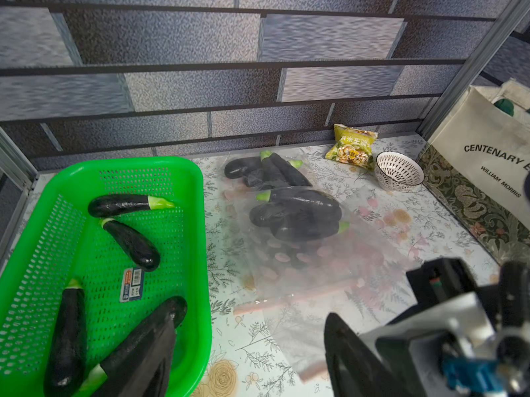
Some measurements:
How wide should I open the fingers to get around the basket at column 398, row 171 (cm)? 12.5cm.
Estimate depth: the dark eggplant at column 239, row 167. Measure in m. 0.542m.
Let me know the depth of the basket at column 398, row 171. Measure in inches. 23.4in.
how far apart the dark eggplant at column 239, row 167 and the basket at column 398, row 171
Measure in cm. 42.3cm.
